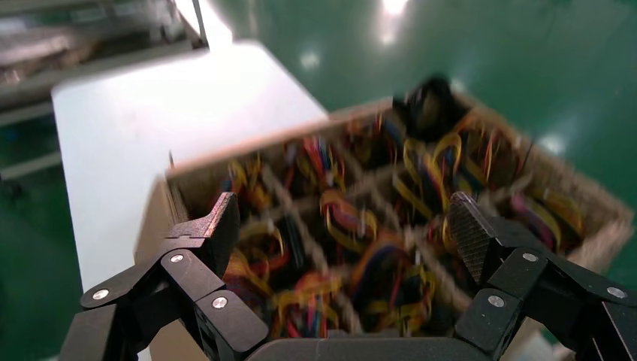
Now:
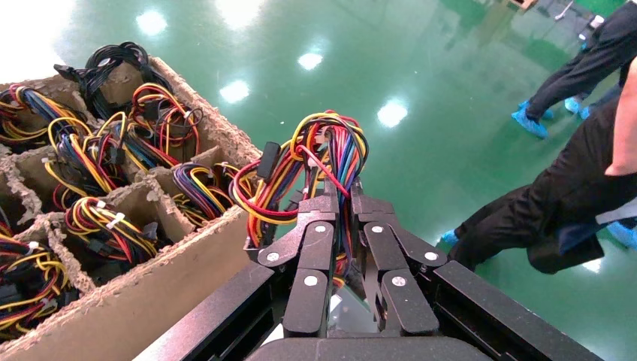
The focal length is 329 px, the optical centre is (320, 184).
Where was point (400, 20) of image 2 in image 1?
[574, 29]
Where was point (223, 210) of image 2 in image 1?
[558, 237]
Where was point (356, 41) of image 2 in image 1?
[521, 58]
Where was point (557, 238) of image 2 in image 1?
out of view
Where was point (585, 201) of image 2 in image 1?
out of view
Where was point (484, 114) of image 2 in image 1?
out of view
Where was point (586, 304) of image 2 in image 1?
out of view
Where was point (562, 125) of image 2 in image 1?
out of view
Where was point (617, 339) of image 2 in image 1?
out of view
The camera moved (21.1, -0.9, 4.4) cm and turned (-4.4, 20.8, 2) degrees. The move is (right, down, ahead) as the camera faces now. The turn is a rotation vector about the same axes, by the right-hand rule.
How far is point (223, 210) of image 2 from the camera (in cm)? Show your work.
Match in image 1: (558, 237)
Lens distortion: small
Corrected for the turn = (558, 237) rotated by (4.4, -20.8, -2) degrees = (409, 200)
Parallax in x = 409 - 223 = 186 px
Pixels from centre = 409 - 320 = 89 px
Depth = (focal length × move right - pixels from centre × move ahead) / parallax = (329 × 21.1 - 89 × 4.4) / 186 = (6941.9 - 391.6) / 186 = 6550.3 / 186 = 35.2 cm
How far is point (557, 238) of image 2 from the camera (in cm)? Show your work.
Match in image 1: out of view, so can't triangulate
Estimated depth ≈ 105.4 cm
